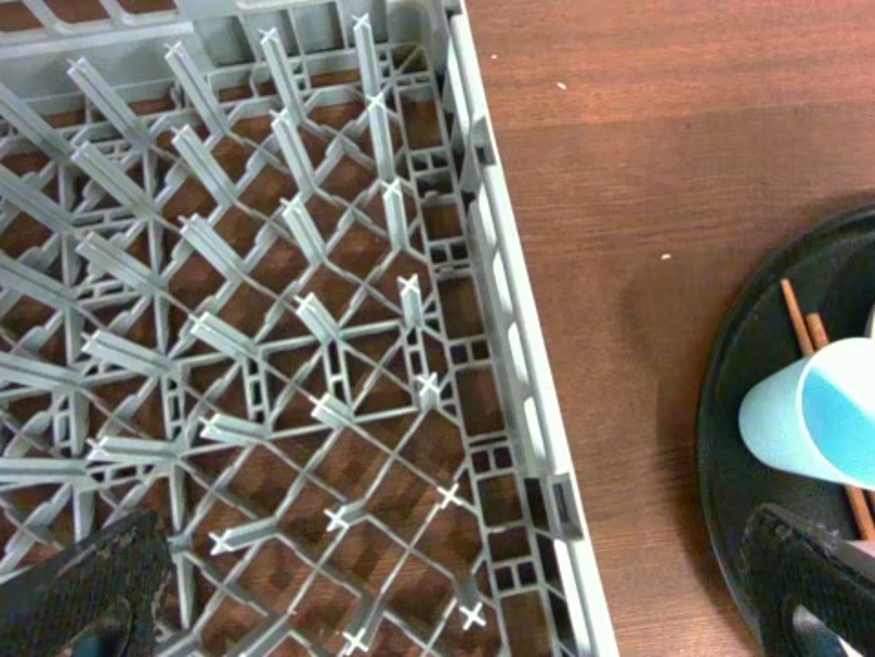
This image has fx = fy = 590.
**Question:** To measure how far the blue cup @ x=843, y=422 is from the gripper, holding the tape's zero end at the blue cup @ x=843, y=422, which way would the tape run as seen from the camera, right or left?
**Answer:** left

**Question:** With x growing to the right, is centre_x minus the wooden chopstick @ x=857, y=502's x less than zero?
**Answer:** yes

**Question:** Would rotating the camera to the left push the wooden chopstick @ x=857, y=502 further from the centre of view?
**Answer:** yes

